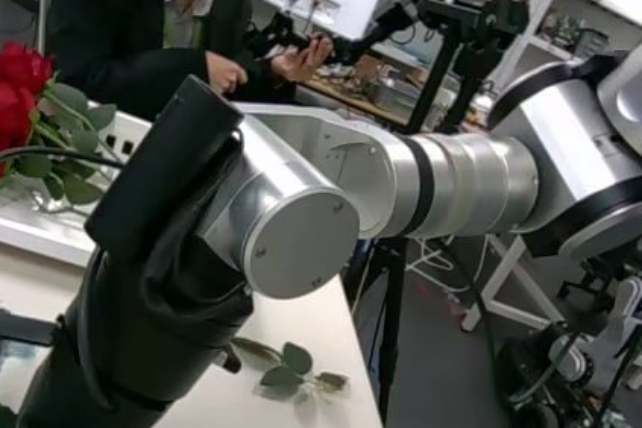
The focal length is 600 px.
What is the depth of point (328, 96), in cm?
292.9
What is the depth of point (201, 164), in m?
0.289
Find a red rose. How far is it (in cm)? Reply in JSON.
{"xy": [15, 64], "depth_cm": 70.2}
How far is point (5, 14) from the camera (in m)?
4.097
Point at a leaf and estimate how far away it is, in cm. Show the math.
Location: (301, 361)
Edges: (283, 349), (311, 368)
Span in pixels = sqrt((311 - 283)^2 + (368 - 349)^2) = 34 px
True span ≈ 3.8 cm
Depth = focal length * true span / span in pixels = 600 * 3.8 / 34 = 67.1 cm
